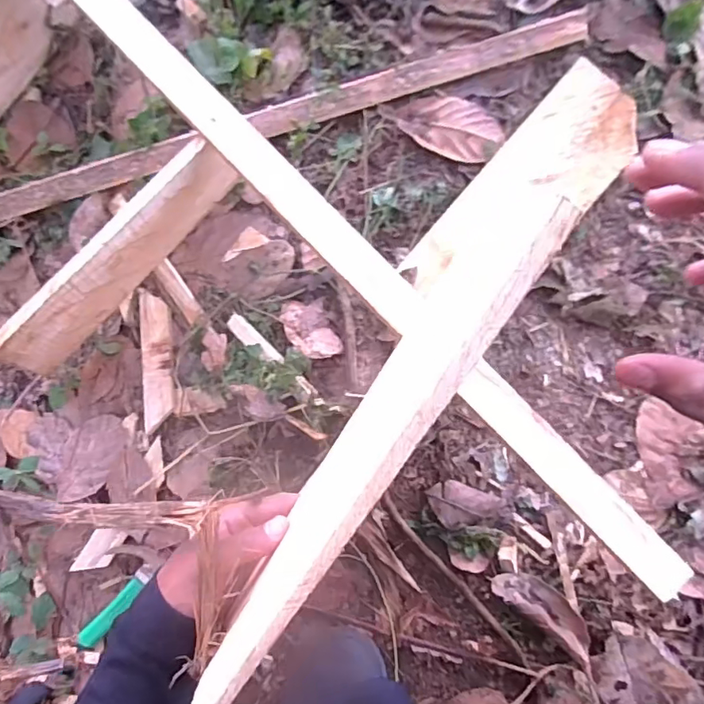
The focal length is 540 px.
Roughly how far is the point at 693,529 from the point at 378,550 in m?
0.298

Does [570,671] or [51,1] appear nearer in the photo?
[570,671]

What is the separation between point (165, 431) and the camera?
571mm

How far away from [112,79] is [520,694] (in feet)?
2.632

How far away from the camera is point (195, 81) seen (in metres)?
0.509

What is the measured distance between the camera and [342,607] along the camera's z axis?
0.540 meters

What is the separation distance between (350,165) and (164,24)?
29.8 cm

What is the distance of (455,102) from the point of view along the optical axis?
63.0 cm

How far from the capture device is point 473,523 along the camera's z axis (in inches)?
21.66

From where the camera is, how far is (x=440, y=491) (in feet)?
1.836

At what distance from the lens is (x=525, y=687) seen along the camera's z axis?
1.707ft

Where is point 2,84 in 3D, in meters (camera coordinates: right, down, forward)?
(-0.409, -0.309, 0.619)

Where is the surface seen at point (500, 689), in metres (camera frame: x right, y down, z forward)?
(0.146, 0.336, 0.523)

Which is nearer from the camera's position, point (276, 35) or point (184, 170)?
point (184, 170)

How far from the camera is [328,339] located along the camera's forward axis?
575 mm

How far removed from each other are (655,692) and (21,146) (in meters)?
0.898

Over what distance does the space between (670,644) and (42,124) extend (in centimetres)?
87.6

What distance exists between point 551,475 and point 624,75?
450mm

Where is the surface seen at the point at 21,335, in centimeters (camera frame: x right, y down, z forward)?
(-30.2, -1.5, 46.0)

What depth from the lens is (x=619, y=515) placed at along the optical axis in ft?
1.424

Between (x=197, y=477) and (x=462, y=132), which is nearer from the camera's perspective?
(x=197, y=477)
